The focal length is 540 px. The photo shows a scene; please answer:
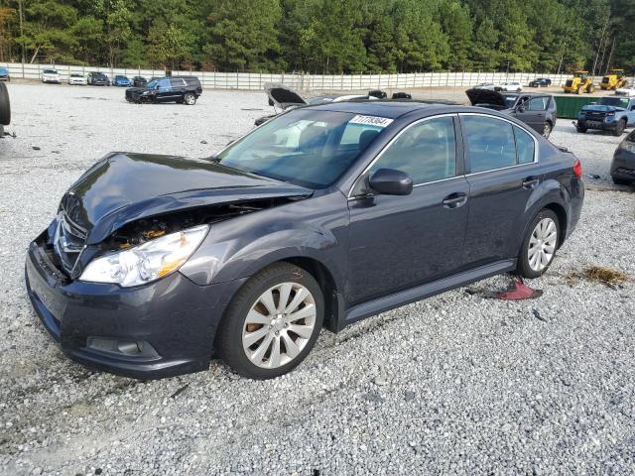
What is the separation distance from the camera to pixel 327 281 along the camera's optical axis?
344cm

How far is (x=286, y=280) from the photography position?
3.15 metres

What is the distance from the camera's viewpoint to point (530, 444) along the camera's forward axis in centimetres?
283

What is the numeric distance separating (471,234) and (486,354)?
95cm

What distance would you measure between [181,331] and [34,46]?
76.5m

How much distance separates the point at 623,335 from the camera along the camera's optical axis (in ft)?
13.6

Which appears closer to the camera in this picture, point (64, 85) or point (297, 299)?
point (297, 299)

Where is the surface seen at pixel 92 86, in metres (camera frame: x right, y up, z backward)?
(-20.24, 13.63, -49.09)

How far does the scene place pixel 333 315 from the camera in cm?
349

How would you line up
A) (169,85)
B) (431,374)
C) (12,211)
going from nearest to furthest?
(431,374), (12,211), (169,85)

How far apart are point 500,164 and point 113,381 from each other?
3.36 m

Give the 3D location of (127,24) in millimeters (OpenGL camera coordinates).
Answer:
(-25495, 28690, -73125)

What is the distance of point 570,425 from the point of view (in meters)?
3.00

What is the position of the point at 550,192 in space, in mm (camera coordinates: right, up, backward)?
(2085, 404, -4883)

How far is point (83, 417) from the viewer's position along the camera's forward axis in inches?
114

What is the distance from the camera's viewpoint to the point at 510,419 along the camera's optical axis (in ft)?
9.95

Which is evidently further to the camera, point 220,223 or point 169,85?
point 169,85

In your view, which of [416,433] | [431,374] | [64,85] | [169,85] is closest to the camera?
[416,433]

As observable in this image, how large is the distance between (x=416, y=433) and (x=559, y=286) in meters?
2.87

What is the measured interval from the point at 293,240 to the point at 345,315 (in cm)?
71

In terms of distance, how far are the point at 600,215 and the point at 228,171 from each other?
6505 mm

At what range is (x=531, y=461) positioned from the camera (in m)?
2.71
